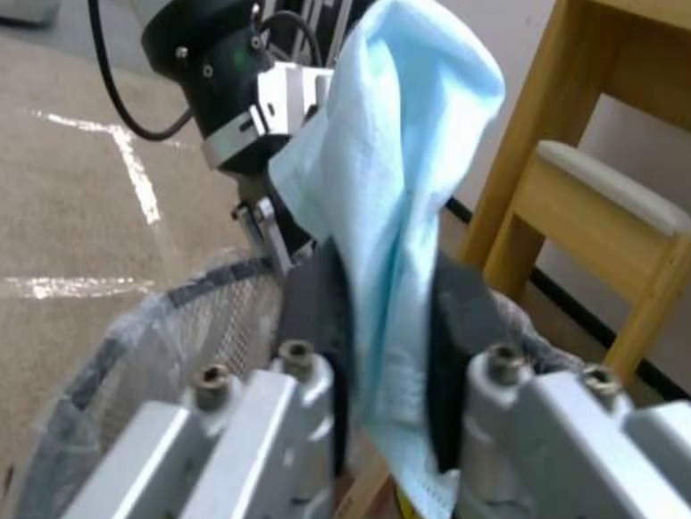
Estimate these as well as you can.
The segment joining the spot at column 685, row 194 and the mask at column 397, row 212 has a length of 1600 mm.
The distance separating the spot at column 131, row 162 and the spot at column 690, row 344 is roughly 1642 mm.
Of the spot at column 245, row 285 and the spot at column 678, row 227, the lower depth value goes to the spot at column 245, row 285.
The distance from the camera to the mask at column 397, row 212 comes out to 103 mm.
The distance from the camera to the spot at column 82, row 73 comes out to 1468 mm.
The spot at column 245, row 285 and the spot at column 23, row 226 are 728 mm apart.
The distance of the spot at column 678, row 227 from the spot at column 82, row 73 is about 1707 mm.
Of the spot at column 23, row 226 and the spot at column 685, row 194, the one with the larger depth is the spot at column 685, row 194.
